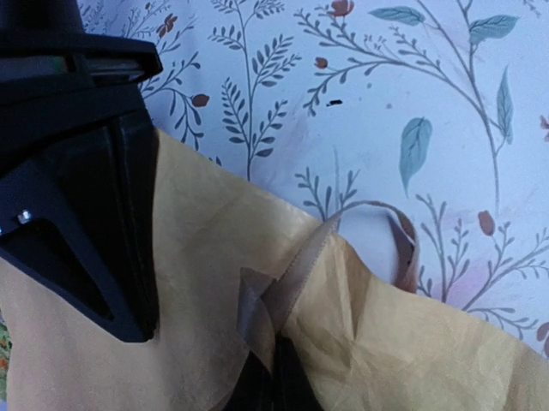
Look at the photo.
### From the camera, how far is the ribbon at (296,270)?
Roughly 9.5 centimeters

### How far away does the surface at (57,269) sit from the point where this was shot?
Roughly 7.9 centimeters

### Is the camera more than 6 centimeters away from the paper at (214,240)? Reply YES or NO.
YES

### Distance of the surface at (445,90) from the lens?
Roughly 8.7 centimeters

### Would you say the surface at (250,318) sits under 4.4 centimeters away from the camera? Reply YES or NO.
NO

